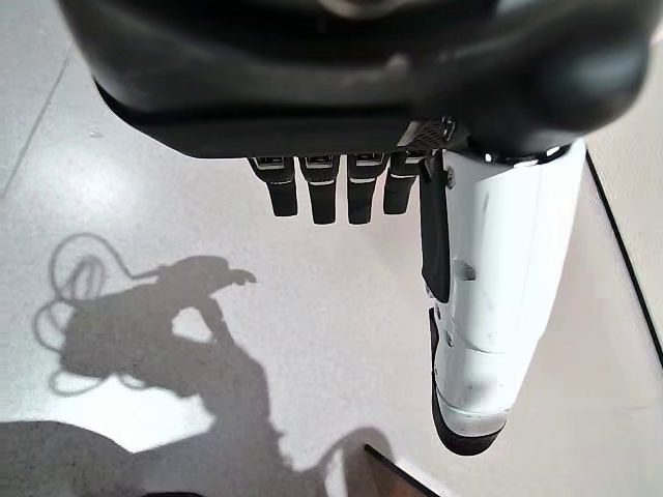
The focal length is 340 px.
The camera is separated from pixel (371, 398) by 65.0 cm.
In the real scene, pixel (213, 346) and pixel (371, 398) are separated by 31.6 cm, point to point.
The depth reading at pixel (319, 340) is 64.2 cm.
